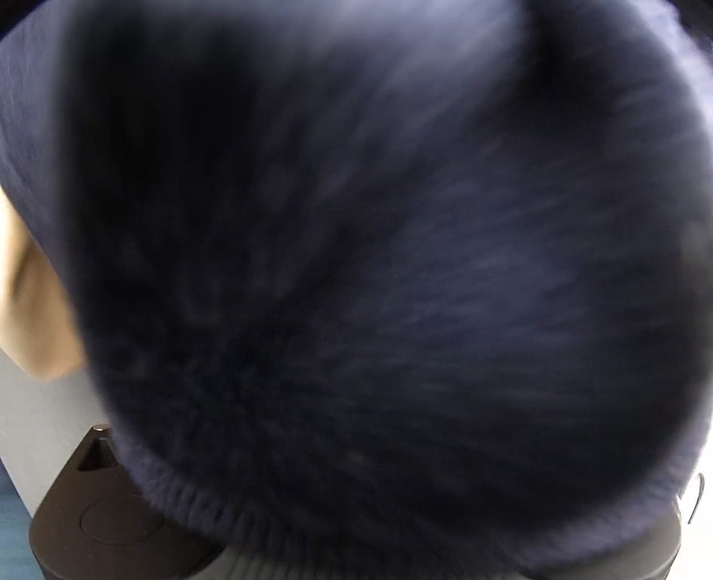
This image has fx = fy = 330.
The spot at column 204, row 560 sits 0.04 metres from the camera.
